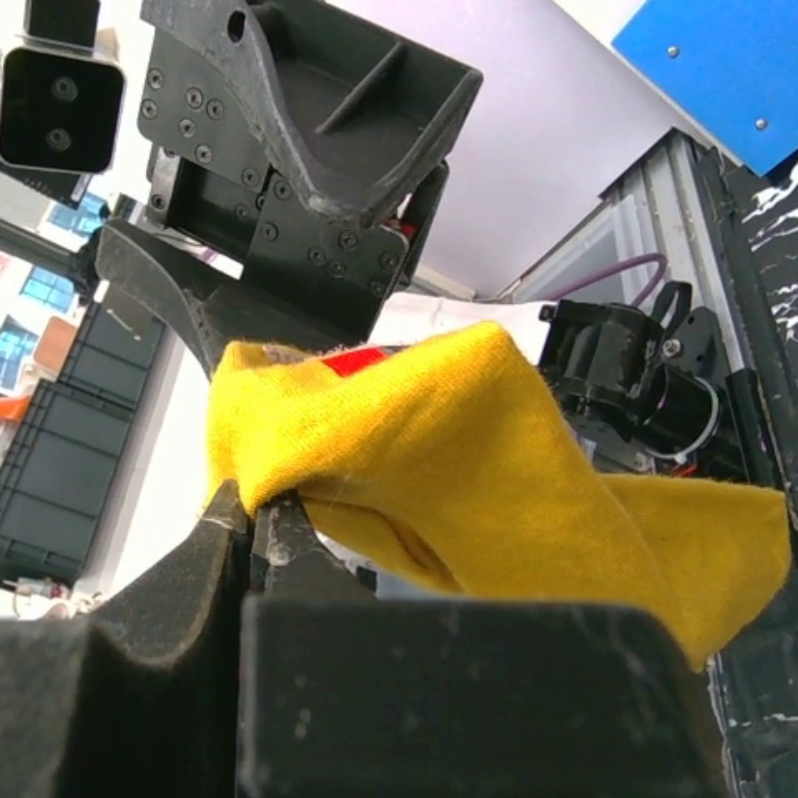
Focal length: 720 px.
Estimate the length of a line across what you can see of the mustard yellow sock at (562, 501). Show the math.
True size ≈ 13.9 cm
Edge pixels: (227, 351), (772, 595)
Size in pixels = √((772 - 227)² + (595 - 351)²) = 597 px
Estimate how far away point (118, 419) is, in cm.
240.3
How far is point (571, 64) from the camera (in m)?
0.651
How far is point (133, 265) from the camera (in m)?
0.247
